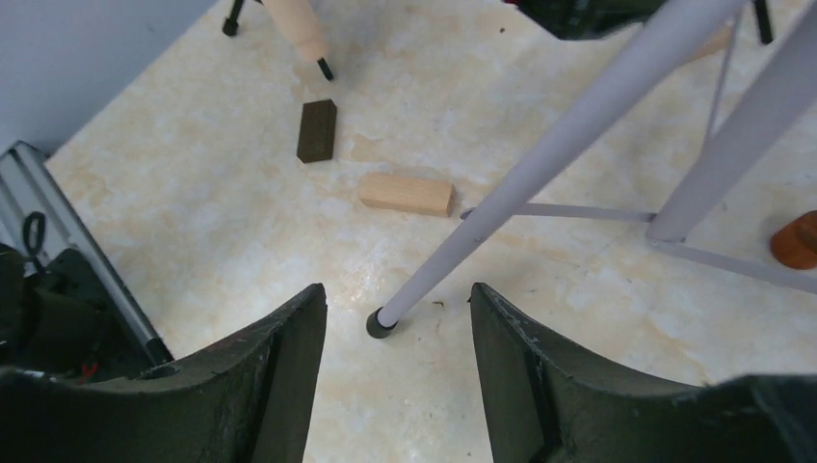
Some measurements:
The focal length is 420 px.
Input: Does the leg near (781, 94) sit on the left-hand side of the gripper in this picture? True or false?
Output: False.
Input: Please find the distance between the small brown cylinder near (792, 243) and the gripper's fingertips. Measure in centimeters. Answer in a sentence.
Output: Measured from the fingertips, the small brown cylinder near (792, 243) is 25.5 cm away.
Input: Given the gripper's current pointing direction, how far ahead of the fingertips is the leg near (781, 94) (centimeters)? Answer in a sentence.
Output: Along the tool axis, the leg near (781, 94) sits beyond the tool tip by 4.4 cm.
